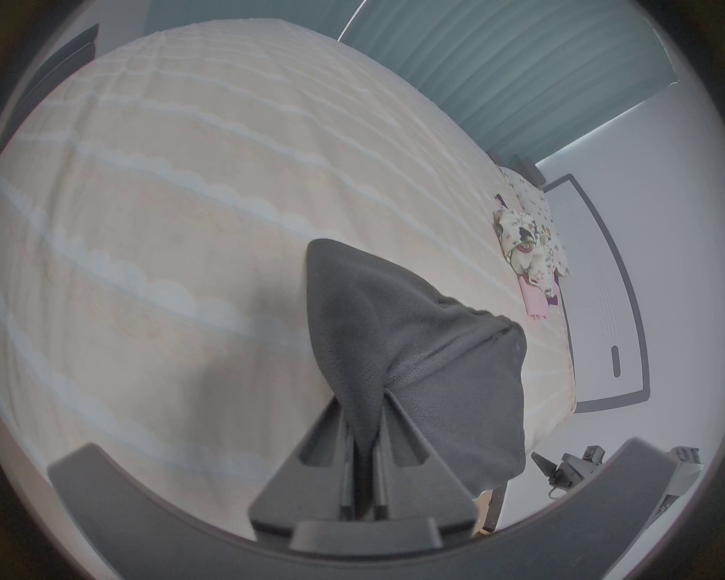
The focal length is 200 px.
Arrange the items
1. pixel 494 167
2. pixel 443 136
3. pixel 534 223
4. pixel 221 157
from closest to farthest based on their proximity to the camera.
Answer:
1. pixel 221 157
2. pixel 534 223
3. pixel 443 136
4. pixel 494 167

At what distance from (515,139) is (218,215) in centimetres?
196.9

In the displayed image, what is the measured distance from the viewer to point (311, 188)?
0.492 ft

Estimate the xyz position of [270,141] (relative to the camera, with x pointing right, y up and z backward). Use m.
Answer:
(-0.082, 0.135, -0.141)

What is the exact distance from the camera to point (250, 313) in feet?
0.331

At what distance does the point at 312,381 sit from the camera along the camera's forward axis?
0.351ft

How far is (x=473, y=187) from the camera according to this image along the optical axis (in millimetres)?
413

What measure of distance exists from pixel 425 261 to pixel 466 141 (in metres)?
0.920

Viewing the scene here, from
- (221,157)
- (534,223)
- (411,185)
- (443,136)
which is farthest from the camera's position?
(443,136)

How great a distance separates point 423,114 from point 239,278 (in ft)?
2.248

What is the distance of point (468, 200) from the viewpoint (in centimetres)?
34.9

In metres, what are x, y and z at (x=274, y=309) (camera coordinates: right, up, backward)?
(-0.050, -0.011, -0.109)

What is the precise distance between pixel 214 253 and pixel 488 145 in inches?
74.93

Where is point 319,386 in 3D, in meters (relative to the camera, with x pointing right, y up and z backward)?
(-0.025, -0.057, -0.108)

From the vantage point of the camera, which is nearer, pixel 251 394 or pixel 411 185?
pixel 251 394

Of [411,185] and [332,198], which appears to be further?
[411,185]

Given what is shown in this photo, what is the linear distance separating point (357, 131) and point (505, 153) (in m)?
1.812

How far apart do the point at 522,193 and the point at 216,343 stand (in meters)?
1.405

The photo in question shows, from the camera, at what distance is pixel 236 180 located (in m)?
0.117

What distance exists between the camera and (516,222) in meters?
0.365

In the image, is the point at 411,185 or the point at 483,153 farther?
the point at 483,153

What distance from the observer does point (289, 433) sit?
90 mm

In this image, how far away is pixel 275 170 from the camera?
13.7 centimetres
